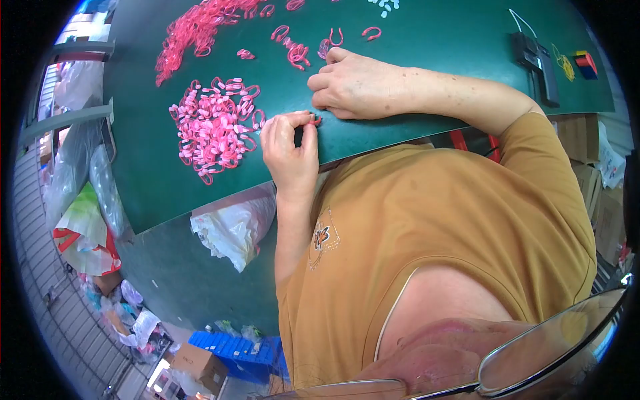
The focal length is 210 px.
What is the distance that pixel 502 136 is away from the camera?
0.198 m

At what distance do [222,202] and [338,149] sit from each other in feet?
2.272

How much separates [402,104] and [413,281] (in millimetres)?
192

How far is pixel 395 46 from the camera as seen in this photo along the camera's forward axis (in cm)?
24.6

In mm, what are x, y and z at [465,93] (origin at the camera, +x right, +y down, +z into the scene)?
(169, -134, 183)

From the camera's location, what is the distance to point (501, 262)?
0.119 metres

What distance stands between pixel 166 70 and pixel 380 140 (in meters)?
0.494

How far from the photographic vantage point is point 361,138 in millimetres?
309

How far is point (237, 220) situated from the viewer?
81.5 centimetres

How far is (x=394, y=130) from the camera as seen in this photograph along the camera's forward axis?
301 millimetres

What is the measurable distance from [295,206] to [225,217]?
64.0cm

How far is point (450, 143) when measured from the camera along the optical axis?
930 millimetres

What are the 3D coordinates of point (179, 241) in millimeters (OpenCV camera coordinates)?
(-1403, 371, 1539)

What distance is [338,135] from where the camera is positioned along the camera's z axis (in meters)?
0.313

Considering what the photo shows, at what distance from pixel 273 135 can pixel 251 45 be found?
0.207 metres

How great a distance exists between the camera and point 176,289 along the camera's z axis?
6.367 feet

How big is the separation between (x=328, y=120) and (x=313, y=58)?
0.113 metres

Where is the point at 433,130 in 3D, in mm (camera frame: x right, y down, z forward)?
(174, -119, 291)
